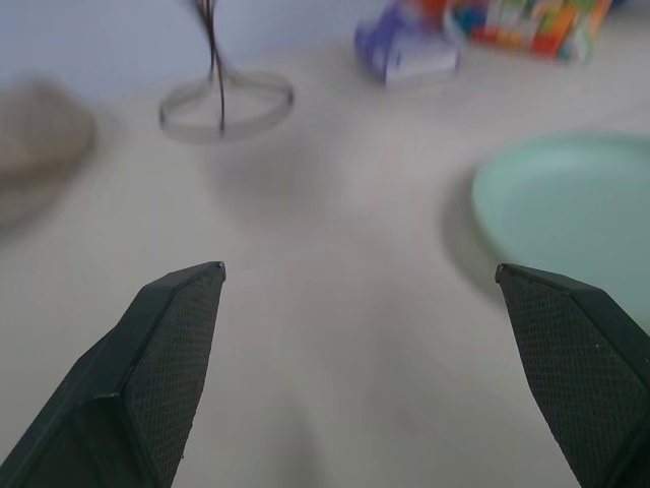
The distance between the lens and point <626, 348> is 2.5 in.
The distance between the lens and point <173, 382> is 2.8 in.
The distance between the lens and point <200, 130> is 16.2 in.
